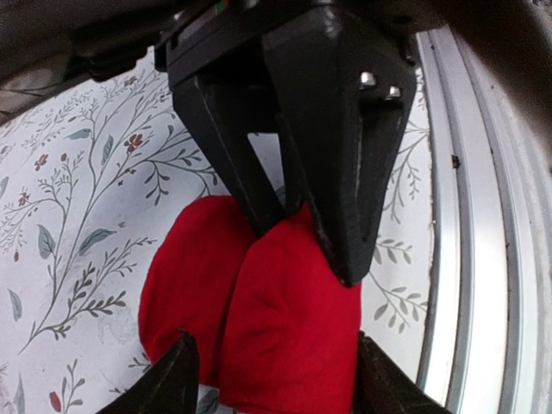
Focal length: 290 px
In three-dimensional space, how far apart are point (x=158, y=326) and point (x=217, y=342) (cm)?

2.6 centimetres

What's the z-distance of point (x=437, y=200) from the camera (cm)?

13.4 centimetres

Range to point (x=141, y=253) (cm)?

13.6 centimetres

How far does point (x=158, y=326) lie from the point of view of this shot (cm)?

10.5 centimetres

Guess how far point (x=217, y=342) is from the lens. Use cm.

9.9 centimetres

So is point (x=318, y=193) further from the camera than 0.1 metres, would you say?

No

